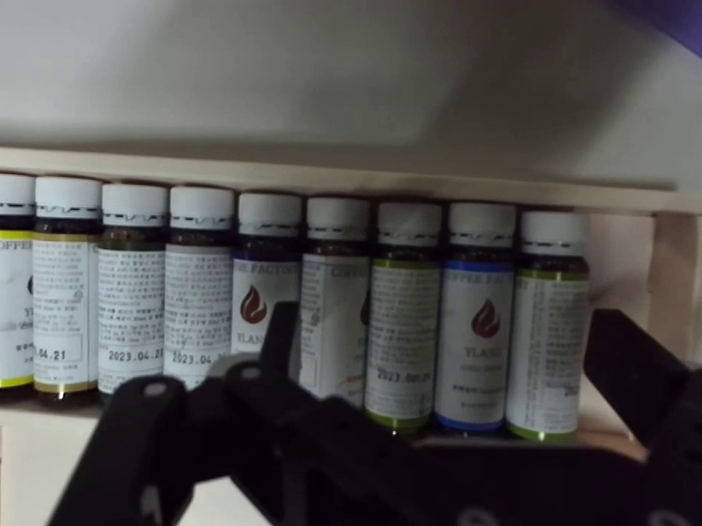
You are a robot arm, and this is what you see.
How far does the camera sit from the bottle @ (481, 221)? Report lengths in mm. 169 millimeters.
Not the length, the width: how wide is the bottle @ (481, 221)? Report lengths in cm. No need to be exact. 2 centimeters.
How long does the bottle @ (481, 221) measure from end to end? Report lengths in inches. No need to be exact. 3 inches.
